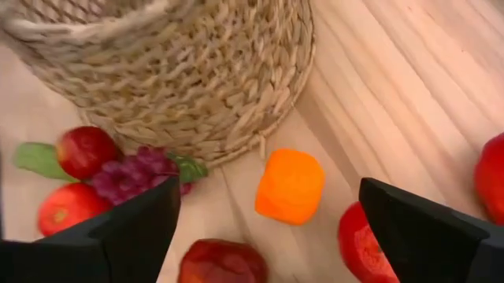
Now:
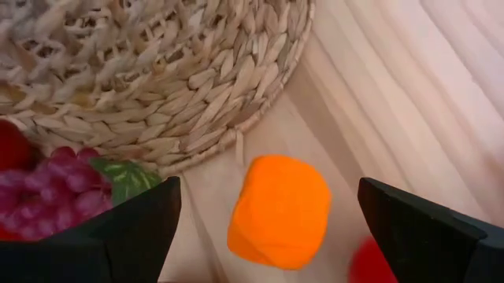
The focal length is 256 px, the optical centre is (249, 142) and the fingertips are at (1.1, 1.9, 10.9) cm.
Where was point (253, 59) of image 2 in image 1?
[272, 85]
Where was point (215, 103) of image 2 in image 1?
[244, 116]
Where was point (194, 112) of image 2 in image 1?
[230, 122]
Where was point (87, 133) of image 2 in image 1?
[153, 138]
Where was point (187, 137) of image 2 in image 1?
[225, 140]
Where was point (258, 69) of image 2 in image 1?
[276, 92]
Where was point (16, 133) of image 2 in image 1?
[108, 137]
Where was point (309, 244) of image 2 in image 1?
[309, 205]
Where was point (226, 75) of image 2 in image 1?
[252, 97]
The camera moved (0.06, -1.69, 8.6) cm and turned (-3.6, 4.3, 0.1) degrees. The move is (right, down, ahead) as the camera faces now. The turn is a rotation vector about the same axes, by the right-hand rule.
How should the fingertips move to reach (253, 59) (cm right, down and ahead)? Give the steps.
Same point in image 1: (272, 85)
Lens distortion: small
With the camera's turn undone = (272, 85) rotated by (3.6, -4.3, -0.1) degrees = (253, 68)
Shift in y = 68 − 59 = 9 px, too small to triangulate
Estimated depth ≈ 22.2 cm
Right of the camera = (x − centre x) × depth / focal length = (253 − 249) × 22.2 / 256 = 0.3 cm
Down from the camera = (y − centre y) × depth / focal length = (59 − 142) × 22.2 / 256 = -7.2 cm
From the fingertips = (right, down, depth) − fingertips = (0.3, -7.2, 22.2) − (1.1, 1.9, 10.9) = (-0.8, -9.1, 11.3) cm
Would the fingertips close on that exact spot? no
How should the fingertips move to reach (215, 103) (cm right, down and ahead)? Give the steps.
Same point in image 1: (244, 116)
Lens distortion: small, but the parallax is too slight for a reliable depth
Estimated depth ≈ 22.1 cm
Right of the camera = (x − centre x) × depth / focal length = (215 − 249) × 22.1 / 256 = -2.9 cm
Down from the camera = (y − centre y) × depth / focal length = (103 − 142) × 22.1 / 256 = -3.4 cm
From the fingertips = (right, down, depth) − fingertips = (-2.9, -3.4, 22.1) − (1.1, 1.9, 10.9) = (-4.0, -5.3, 11.2) cm
Would the fingertips close on that exact spot? no
